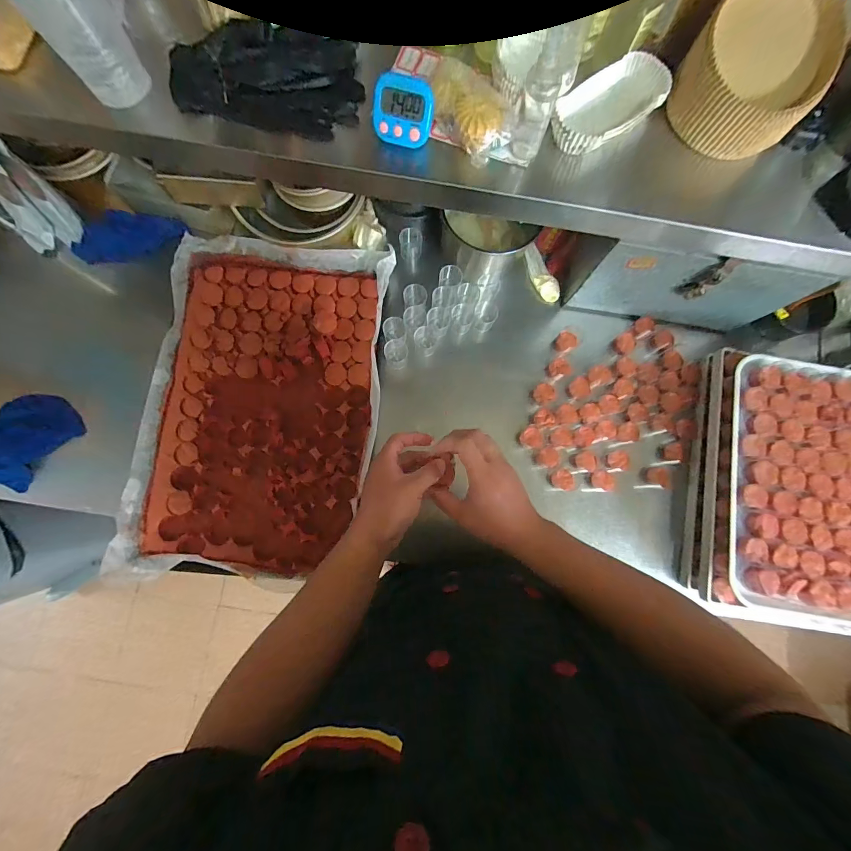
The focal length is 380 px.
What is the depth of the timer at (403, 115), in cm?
43.6
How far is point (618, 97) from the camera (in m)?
0.45
